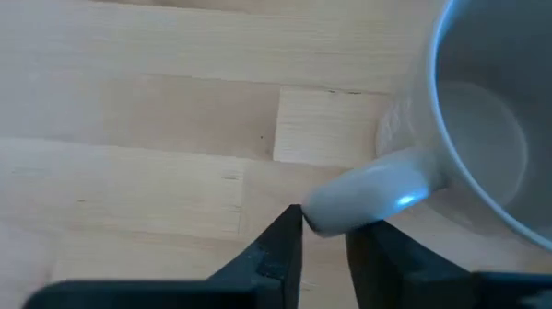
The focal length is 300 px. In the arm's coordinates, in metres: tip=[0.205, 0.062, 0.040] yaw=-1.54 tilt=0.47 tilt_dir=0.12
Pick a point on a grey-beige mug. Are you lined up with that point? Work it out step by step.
Grey-beige mug: at (487, 120)
Going straight down, the gripper lands at: (324, 218)
Error right in the image ≈ 0.099 m
Error up in the image ≈ 0.053 m
Image right, in the arm's axes = (cos(yaw), sin(yaw)) = (cos(-1.54), sin(-1.54)) = (0.031, -1.000)
Image up, in the arm's axes = (-sin(yaw), cos(yaw)) = (1.000, 0.031)
Move = error right × image right + error up × image up = 0.099 × (0.031, -1.000) + 0.053 × (1.000, 0.031) = (0.056, -0.097) m
Target = tip + move = (0.205, 0.062) + (0.056, -0.097) = (0.261, -0.035) m
Distance to move = √(0.056² + (-0.097)²) = 0.112 m
Lined up (within 0.02 m)? 0.112 ≥ 0.02, so no
